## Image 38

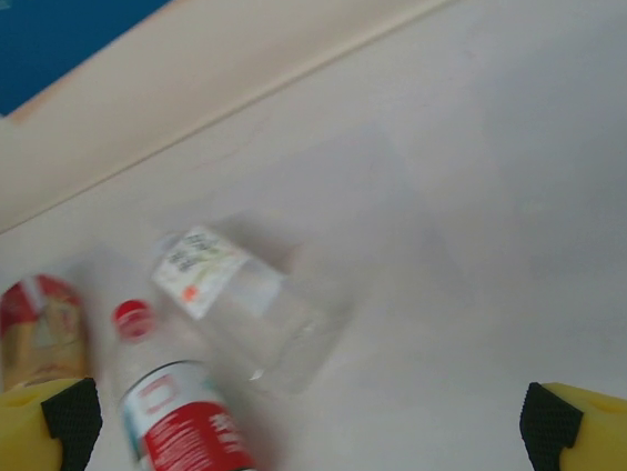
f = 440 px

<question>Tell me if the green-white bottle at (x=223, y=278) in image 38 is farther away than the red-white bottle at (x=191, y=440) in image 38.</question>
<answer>yes</answer>
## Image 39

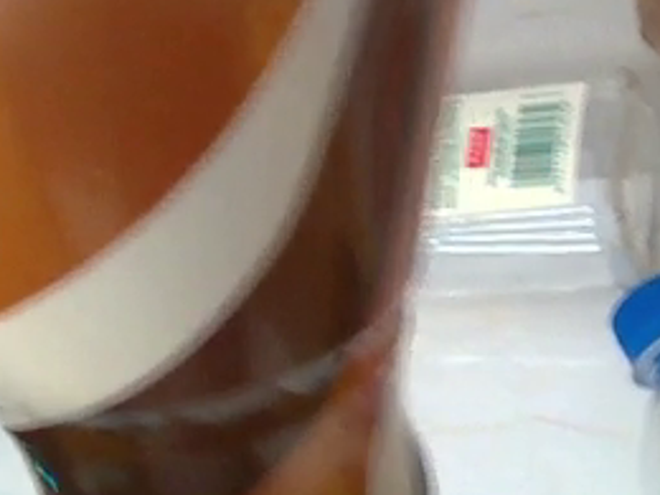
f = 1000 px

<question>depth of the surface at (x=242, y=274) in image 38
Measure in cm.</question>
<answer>About 30.1 centimeters from the camera.</answer>
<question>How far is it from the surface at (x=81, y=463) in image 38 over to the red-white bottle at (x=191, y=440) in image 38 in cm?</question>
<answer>Just about 17.3 centimeters.</answer>
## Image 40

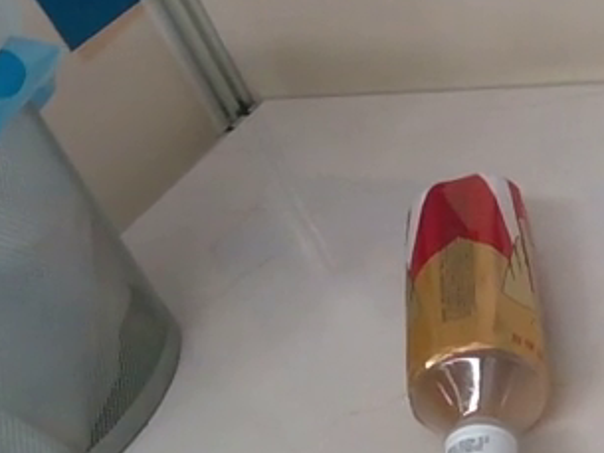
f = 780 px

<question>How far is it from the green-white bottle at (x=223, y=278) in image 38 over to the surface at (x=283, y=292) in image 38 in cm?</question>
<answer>It's about 5.3 centimeters.</answer>
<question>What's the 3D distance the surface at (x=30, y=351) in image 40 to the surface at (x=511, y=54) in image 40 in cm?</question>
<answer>About 43.7 centimeters, straight-line.</answer>
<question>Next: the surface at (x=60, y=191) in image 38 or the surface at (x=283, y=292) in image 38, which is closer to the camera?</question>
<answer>It's the surface at (x=283, y=292) in image 38.</answer>
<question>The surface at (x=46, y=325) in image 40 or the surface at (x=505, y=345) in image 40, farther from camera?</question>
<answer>The surface at (x=46, y=325) in image 40 is the more distant one.</answer>
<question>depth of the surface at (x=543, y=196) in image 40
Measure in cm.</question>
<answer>Depth: 49.6 centimeters.</answer>
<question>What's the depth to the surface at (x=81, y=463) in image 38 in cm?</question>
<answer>The depth is 8.7 centimeters.</answer>
